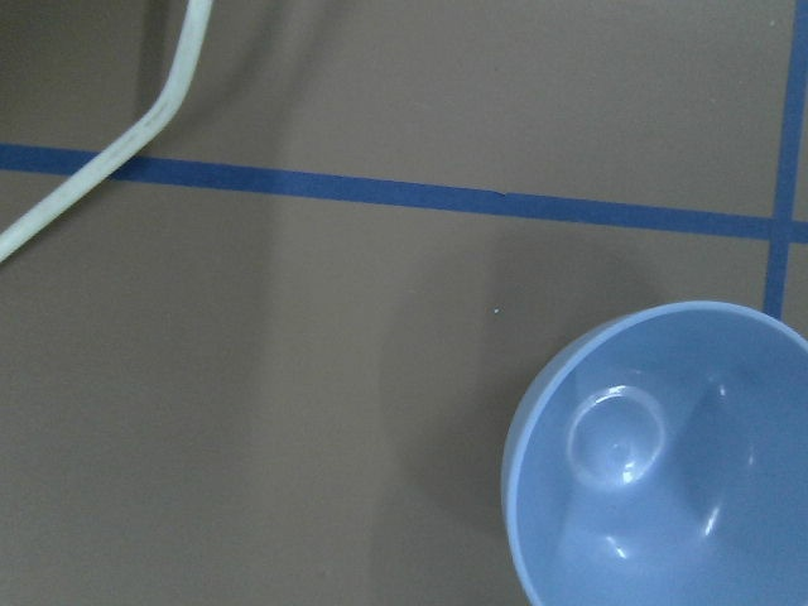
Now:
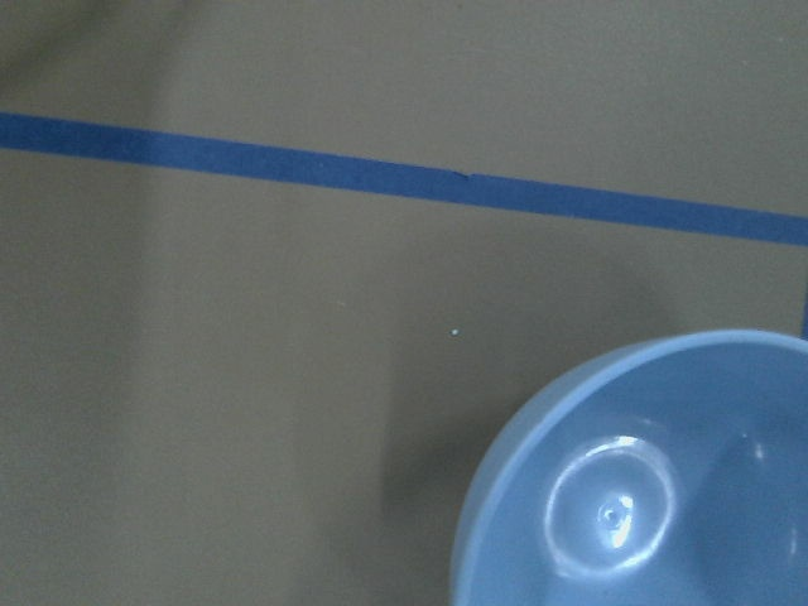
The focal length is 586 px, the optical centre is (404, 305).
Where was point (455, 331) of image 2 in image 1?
[496, 310]
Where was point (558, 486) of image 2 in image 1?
[576, 424]
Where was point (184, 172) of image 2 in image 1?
[300, 198]
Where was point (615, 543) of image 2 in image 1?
[620, 468]
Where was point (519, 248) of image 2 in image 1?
[543, 247]
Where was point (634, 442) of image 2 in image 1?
[632, 390]
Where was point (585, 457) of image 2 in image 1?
[596, 402]
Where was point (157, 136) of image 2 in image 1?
[280, 173]
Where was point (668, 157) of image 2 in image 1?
[655, 175]
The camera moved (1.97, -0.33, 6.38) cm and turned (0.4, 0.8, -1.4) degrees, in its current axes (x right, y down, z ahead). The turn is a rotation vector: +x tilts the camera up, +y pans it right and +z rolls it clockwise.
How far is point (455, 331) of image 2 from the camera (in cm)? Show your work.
Same point in image 1: (496, 310)
Lens distortion: small
Without the rotation = (496, 310) rotated by (-0.4, -0.8, 1.4) degrees = (487, 316)
Shift in x = 487 − 455 = 32 px
Pixels from centre = 487 − 404 = 83 px
Depth = (focal length × move right − pixels from centre × move ahead) / shift = (586 × 1.97 − 83 × 6.38) / 32 = (1154.42 − 529.54) / 32 = 624.88 / 32 = 19.5 cm
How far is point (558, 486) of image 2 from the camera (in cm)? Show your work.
Same point in image 1: (576, 424)
Lens distortion: small
Without the rotation = (576, 424) rotated by (-0.4, -0.8, 1.4) degrees = (564, 432)
Shift in y = 432 − 486 = -54 px
Pixels from centre = 432 − 305 = 127 px
Depth = (focal length × move down − pixels from centre × move ahead) / shift = (586 × (-0.33) − 127 × 6.38) / (-54) = (-193.38 − 810.26) / (-54) = -1003.64 / (-54) = 18.6 cm
